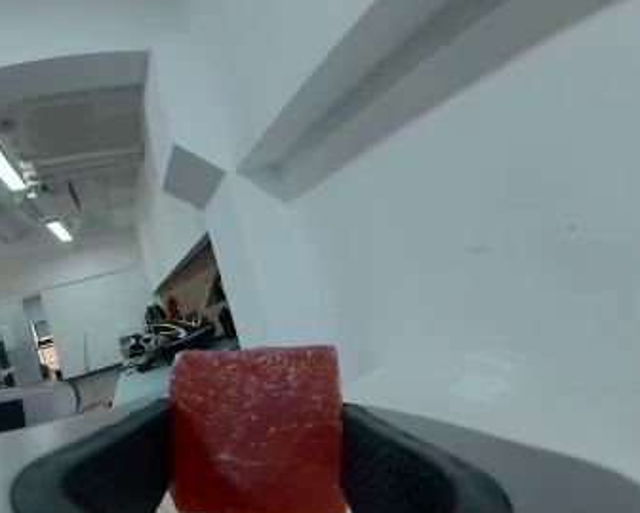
Seen from the camera, the meat located at x=256, y=420 lies at a depth of 79 millimetres.
Seen from the camera, the spot at x=25, y=279 lies at a depth of 3687 millimetres.
Seen from the camera, the spot at x=330, y=296 lies at a depth of 919 millimetres.
Seen from the camera, the spot at x=23, y=336 lies at a depth of 3622 millimetres.
Seen from the camera, the spot at x=168, y=180 lies at a depth of 1026 millimetres.
Seen from the camera, the spot at x=12, y=290 lies at a depth of 3515 millimetres.
The real-world distance between the meat located at x=256, y=420 and the spot at x=25, y=279 is approximately 6545 millimetres.
Of the spot at x=486, y=296 and the spot at x=288, y=182, the one sitting further away is the spot at x=288, y=182.
